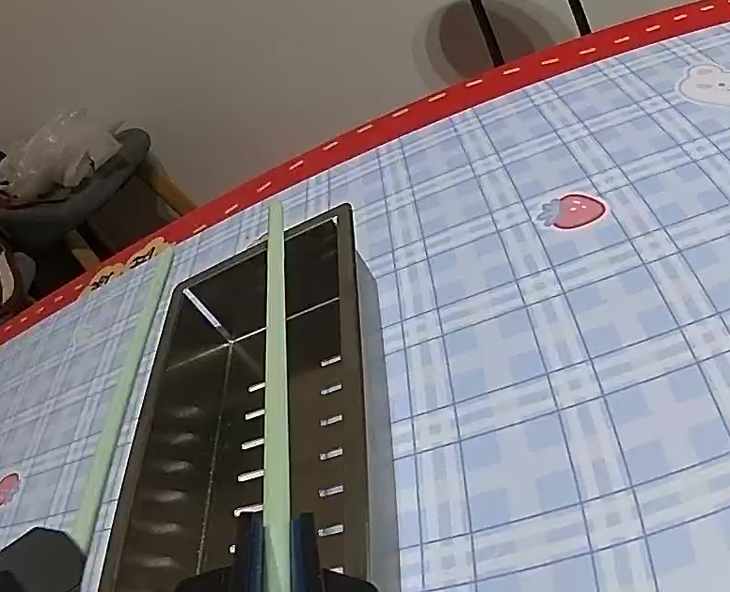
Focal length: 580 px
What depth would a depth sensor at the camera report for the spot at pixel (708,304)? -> roughly 181 mm
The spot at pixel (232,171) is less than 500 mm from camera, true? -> no
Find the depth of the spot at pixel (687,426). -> roughly 156 mm
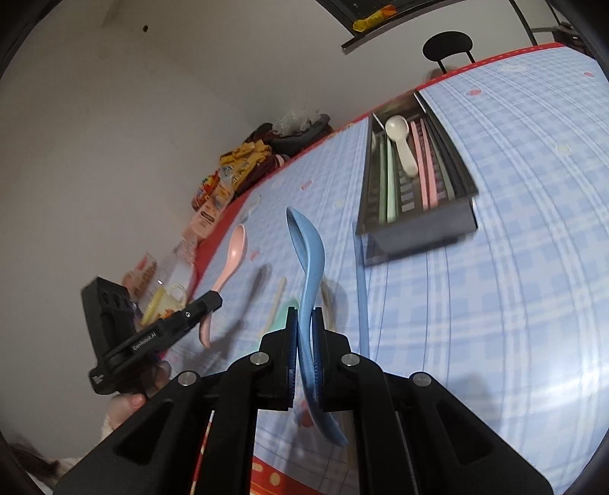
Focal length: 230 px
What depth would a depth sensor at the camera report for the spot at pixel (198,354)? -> roughly 328 mm
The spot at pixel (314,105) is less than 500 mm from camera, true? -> no
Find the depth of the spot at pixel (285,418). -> roughly 157 mm
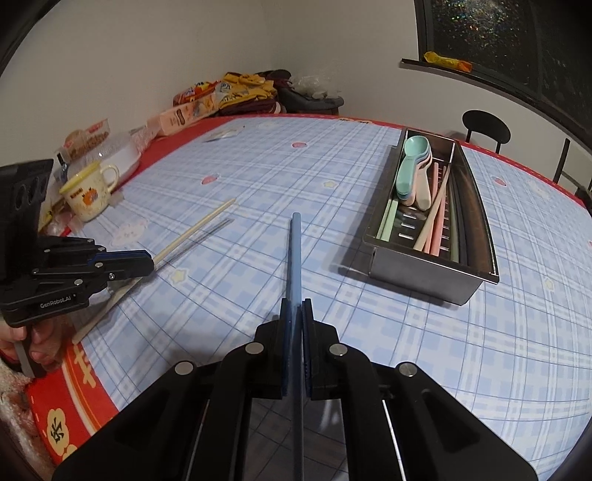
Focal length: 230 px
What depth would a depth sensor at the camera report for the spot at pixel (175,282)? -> roughly 179 mm
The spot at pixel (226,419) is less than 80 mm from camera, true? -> yes
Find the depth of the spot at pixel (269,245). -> roughly 199 mm
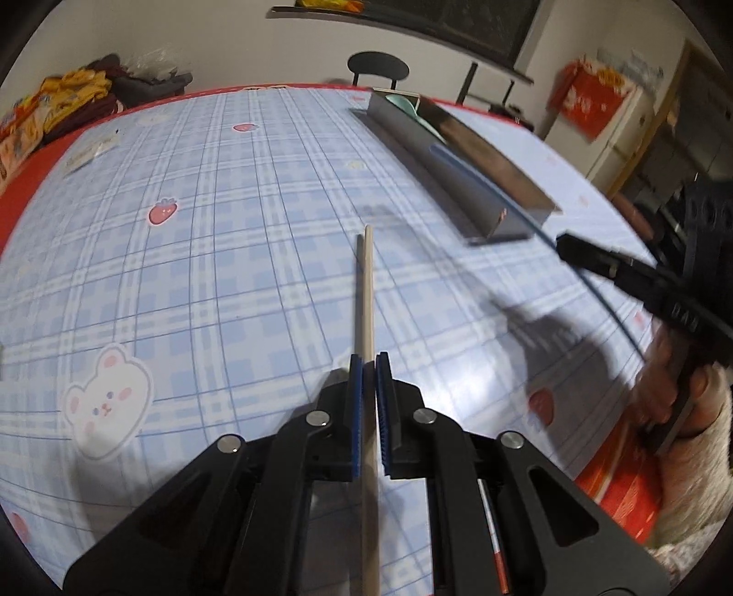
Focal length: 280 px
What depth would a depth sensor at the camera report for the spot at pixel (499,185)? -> roughly 282 mm
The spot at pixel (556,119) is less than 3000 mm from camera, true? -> yes
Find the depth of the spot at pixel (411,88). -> roughly 1137 mm
